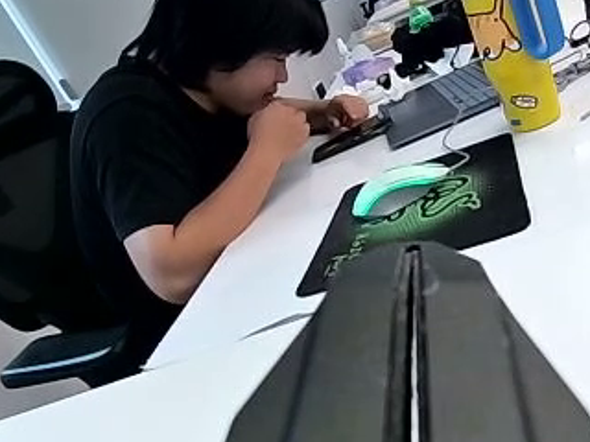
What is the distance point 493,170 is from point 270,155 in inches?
15.64

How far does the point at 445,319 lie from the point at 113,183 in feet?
2.740

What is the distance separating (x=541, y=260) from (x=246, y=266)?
1.266ft

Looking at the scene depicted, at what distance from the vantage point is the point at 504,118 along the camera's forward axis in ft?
2.447

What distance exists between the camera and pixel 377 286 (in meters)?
0.079

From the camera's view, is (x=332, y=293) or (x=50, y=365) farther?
(x=50, y=365)

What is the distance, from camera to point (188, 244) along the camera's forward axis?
0.788 meters

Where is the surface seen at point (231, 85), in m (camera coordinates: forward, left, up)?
(0.947, 0.099, 0.221)

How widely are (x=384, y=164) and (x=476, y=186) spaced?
0.789 feet

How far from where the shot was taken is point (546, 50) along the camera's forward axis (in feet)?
1.942

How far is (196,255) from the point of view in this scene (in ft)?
2.589

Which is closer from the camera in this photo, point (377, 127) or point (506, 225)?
point (506, 225)

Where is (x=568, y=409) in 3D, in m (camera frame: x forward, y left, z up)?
(0.057, -0.030, -0.021)

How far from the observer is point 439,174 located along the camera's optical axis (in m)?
0.635

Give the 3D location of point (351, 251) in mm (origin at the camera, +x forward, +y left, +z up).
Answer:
(596, -60, -33)

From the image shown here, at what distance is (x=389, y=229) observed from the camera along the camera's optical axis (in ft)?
1.961

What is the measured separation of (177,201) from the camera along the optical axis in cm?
83.1

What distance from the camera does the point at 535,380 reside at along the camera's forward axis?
0.197 ft

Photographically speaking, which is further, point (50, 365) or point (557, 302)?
point (50, 365)

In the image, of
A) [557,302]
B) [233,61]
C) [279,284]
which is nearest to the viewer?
[557,302]

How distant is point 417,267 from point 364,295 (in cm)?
1.1

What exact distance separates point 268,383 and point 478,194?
0.540 m

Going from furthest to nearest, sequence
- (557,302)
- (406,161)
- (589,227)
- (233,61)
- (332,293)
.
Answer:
(233,61), (406,161), (589,227), (557,302), (332,293)
